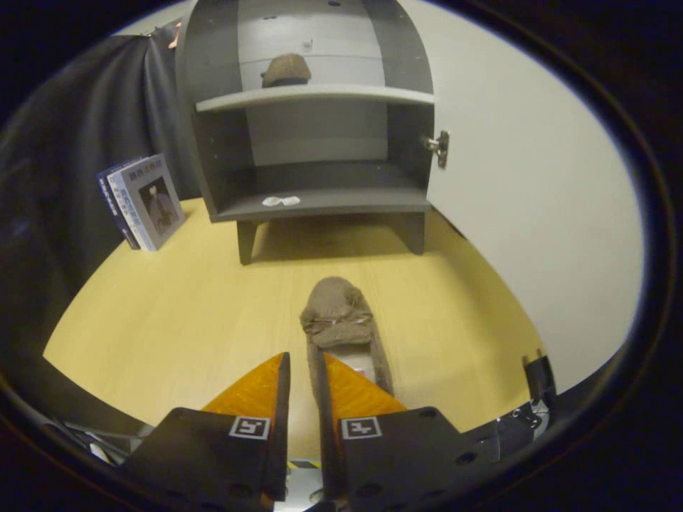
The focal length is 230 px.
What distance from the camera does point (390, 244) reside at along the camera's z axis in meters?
0.469

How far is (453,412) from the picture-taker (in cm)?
19.3

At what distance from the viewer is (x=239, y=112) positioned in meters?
0.398

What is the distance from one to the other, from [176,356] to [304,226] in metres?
0.397

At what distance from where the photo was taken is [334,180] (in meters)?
0.438

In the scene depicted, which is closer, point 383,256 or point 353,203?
point 353,203

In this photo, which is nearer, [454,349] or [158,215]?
[454,349]

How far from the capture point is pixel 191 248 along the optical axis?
1.484 feet

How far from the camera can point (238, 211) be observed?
12.70 inches

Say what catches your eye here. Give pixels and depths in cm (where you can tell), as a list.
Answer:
- small white scrap (285, 201): 35.0 cm
- grey shoe cabinet (311, 142): 55.1 cm
- metal hinge (440, 148): 27.7 cm
- pale wooden tabletop (168, 320): 28.3 cm
- brown slipper-like shoe (339, 320): 22.8 cm
- cabinet door (531, 199)

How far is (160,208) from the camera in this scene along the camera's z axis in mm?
453

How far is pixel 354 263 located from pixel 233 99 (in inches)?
14.10

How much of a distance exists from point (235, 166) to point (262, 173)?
0.117 m

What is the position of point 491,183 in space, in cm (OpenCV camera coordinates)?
(16.2, -8.8, 20.0)

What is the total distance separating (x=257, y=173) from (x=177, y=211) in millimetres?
271

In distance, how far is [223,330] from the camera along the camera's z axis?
0.931 ft

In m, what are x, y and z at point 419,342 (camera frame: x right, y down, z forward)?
(0.108, 0.131, 0.283)

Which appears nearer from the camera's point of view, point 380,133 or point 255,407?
point 255,407
